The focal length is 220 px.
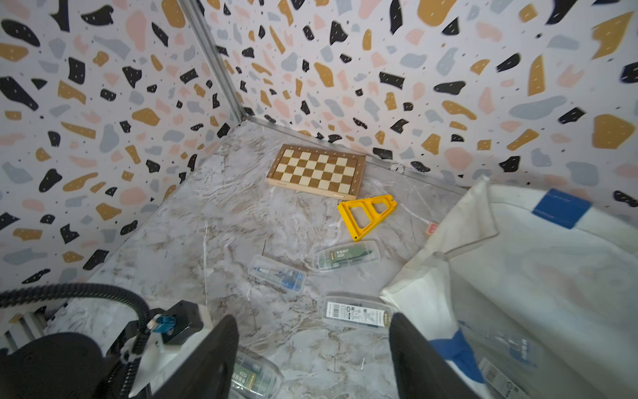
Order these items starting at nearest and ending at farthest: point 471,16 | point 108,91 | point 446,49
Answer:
point 471,16, point 446,49, point 108,91

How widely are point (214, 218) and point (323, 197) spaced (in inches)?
11.24

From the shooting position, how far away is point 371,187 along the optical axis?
560 mm

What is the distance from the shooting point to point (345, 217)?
1.675 feet

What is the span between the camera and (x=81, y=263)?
56.9 cm

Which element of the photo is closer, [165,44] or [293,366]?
[293,366]

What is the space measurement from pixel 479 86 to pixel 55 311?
101.1cm

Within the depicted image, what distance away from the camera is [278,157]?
2.024 feet

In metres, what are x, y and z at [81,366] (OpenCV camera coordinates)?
(-0.173, 0.117, 0.166)

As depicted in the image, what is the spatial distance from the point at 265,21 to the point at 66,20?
374mm

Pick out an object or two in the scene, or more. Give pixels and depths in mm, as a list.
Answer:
- canvas bag (552, 270): 304 mm
- chessboard (315, 171): 572 mm
- loose case (357, 312): 403 mm

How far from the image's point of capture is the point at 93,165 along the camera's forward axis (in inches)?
20.67

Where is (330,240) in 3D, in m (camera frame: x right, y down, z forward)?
(0.036, 0.090, 0.501)

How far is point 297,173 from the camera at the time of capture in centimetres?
57.8

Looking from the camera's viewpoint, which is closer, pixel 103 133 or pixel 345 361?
pixel 345 361

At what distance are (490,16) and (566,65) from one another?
12.5 centimetres

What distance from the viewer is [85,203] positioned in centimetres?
53.6

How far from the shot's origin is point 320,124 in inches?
25.93
